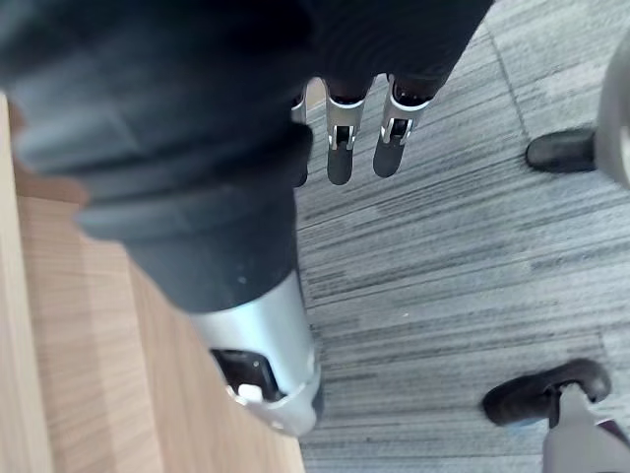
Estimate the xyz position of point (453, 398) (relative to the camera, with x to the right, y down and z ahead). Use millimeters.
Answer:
(270, 277, 547)

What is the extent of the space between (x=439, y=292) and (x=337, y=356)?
0.821 ft

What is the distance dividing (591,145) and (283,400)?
601mm

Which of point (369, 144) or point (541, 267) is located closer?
point (541, 267)

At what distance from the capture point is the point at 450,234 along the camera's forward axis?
0.558m

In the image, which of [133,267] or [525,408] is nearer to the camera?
[525,408]

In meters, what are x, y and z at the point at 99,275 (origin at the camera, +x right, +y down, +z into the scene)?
(-0.499, 0.067, 0.723)

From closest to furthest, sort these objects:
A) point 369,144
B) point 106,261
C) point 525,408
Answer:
point 525,408, point 369,144, point 106,261

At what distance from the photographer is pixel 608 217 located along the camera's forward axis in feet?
1.529

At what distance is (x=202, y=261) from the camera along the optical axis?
0.052 meters

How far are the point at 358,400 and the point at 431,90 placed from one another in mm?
630

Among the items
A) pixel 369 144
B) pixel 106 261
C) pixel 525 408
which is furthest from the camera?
pixel 106 261

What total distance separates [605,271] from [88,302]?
100.1cm

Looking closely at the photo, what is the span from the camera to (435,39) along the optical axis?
7.1 cm

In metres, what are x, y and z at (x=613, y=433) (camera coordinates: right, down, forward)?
(0.328, 0.198, 0.305)

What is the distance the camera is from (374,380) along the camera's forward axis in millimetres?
607

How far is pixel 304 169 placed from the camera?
0.067m

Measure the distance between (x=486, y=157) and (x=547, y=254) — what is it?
0.644 ft

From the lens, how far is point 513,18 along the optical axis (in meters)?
0.529

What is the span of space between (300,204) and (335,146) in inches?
20.43

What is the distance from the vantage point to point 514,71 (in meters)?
0.527

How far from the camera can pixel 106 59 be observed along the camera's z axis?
37mm

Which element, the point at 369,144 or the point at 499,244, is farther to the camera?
the point at 369,144
